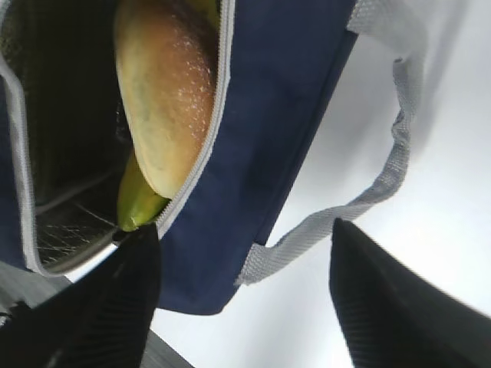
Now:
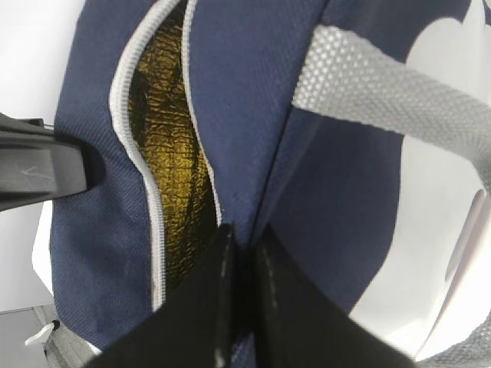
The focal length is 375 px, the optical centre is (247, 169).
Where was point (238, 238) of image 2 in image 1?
on the gripper
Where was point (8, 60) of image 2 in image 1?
out of view
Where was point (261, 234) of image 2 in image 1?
on the gripper
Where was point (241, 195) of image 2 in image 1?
moved
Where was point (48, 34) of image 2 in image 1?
out of view
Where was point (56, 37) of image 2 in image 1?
out of view
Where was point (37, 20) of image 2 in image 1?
out of view
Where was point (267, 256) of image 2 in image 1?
on the gripper
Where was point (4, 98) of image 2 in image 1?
out of view
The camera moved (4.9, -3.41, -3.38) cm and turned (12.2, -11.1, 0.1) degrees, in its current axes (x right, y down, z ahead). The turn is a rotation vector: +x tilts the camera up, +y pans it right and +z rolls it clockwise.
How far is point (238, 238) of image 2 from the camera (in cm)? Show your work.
Same point in image 1: it moves with the camera, so can't triangulate
Depth by eye ≈ 10.3 cm
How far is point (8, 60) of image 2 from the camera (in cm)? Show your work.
Same point in image 1: out of view, so can't triangulate
Depth by eye ≈ 64.1 cm
